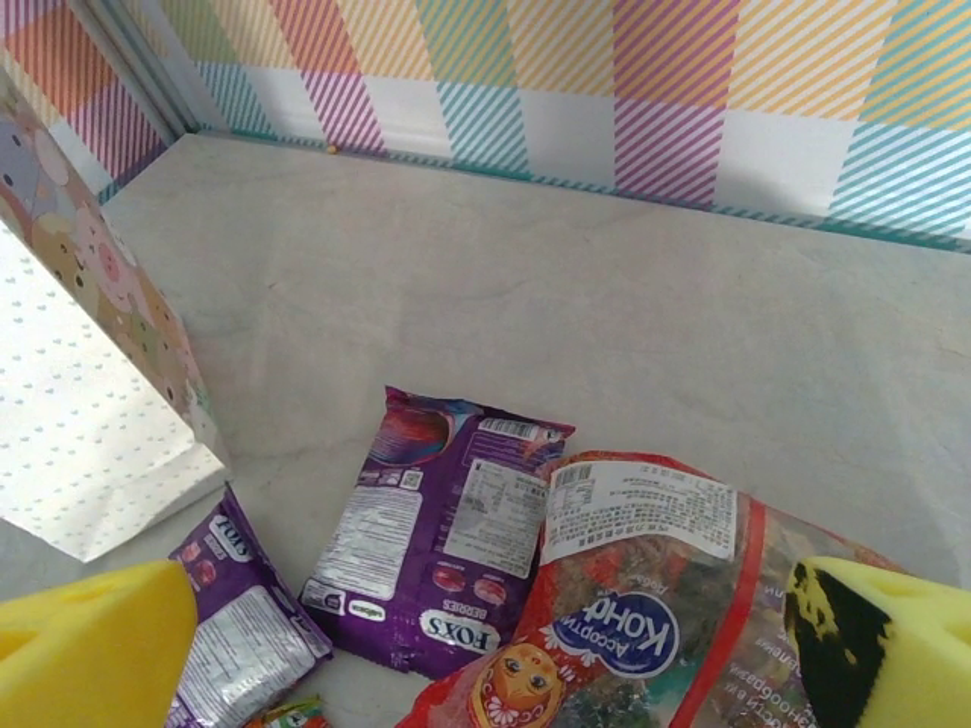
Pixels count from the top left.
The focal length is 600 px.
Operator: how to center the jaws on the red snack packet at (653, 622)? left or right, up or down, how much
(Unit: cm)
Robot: Shift it 7 centimetres to the right and 12 centimetres down.
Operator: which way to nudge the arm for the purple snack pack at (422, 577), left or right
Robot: Hmm, left.
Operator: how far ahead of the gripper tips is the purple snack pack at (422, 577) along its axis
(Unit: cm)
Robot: Close to 18 centimetres.
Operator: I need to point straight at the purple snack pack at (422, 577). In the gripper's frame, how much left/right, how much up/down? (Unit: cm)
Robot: Aligning the claw with the purple snack pack at (422, 577) in the gripper's own frame takes 3 centimetres to the left and 18 centimetres down.
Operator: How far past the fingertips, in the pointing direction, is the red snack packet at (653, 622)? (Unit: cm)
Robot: Approximately 10 centimetres.
